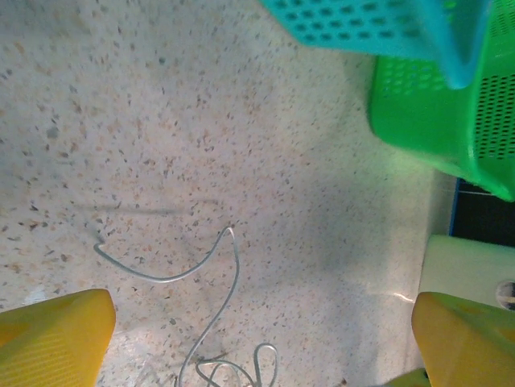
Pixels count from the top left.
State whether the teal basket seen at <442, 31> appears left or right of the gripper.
Right
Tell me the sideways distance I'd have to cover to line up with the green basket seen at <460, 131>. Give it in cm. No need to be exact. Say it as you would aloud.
Right: fourteen centimetres
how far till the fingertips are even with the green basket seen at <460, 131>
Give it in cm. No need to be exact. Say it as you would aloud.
Sixteen centimetres
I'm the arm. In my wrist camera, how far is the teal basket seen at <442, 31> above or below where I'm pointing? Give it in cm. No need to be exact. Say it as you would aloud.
Up: seven centimetres
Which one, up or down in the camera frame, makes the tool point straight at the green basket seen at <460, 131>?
Up
